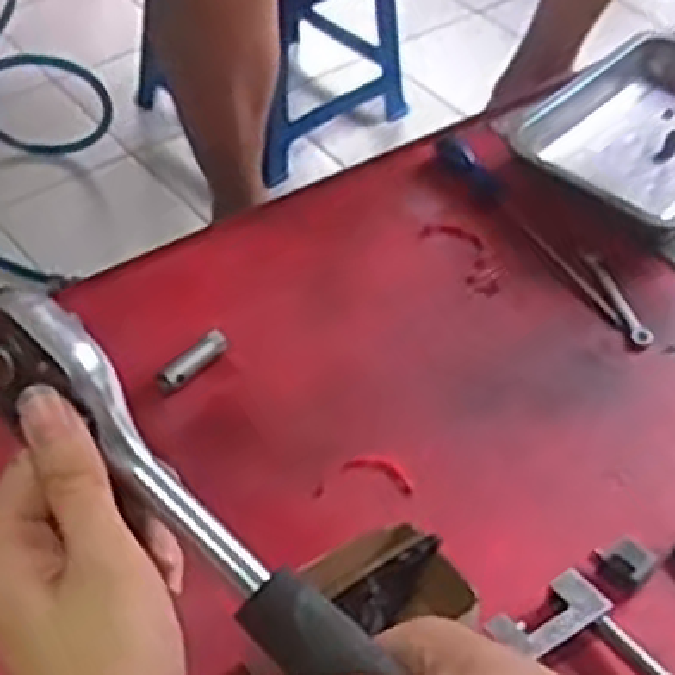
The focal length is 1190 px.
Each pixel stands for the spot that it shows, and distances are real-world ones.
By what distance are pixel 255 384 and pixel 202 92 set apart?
280 mm

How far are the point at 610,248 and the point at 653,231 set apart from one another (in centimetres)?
4.6

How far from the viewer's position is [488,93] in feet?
5.310

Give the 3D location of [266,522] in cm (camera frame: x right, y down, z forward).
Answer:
(-5.5, 14.3, 91.3)

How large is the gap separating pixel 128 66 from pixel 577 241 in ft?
2.227

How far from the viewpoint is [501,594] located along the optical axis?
0.842 m

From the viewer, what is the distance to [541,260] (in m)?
1.111

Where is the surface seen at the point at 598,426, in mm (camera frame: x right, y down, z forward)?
(216, 73, 978)

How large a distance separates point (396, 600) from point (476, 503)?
0.466 feet

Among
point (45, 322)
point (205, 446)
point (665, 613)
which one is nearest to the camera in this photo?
point (45, 322)

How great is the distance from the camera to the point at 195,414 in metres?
0.985

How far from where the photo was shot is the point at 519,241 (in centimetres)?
112.0

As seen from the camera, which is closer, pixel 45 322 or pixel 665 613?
pixel 45 322

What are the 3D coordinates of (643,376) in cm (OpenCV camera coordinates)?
(26.3, 3.3, 101.9)

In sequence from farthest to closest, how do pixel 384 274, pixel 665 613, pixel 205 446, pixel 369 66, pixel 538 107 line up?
1. pixel 369 66
2. pixel 538 107
3. pixel 384 274
4. pixel 205 446
5. pixel 665 613

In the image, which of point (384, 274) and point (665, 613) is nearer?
point (665, 613)

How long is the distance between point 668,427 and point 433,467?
203 mm

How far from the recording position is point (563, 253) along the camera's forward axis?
1.113 m

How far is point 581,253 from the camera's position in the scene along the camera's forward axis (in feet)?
3.639

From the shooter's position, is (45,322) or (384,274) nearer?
(45,322)

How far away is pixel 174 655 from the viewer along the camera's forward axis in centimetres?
36.0

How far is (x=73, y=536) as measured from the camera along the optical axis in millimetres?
365

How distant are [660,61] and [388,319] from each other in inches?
19.81
